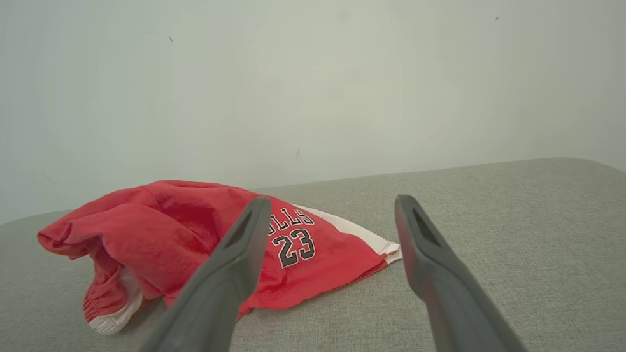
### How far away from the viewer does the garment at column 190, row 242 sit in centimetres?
24.9 cm

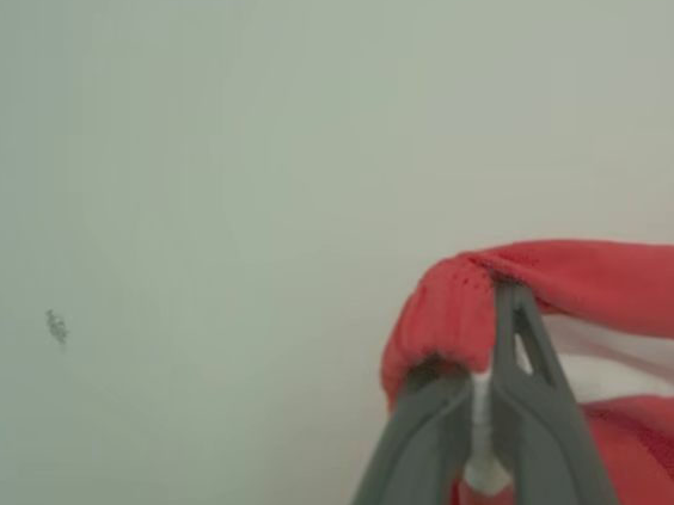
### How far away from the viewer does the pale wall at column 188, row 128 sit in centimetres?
17.5 cm

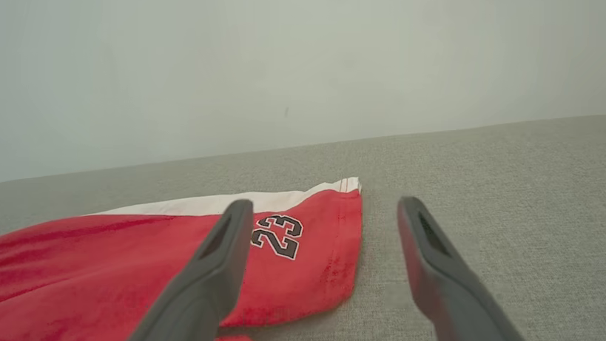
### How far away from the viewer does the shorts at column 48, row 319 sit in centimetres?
20.2 cm

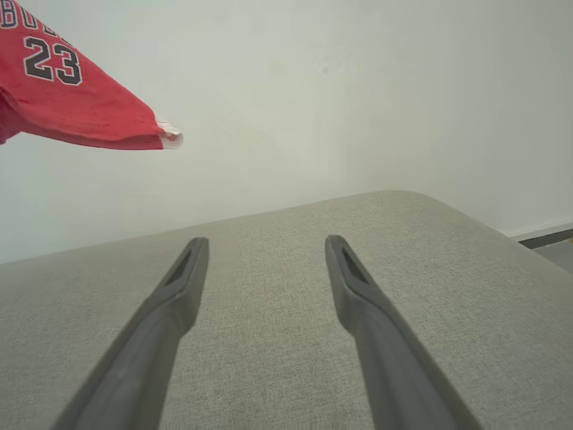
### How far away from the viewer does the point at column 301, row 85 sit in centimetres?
57.2 cm

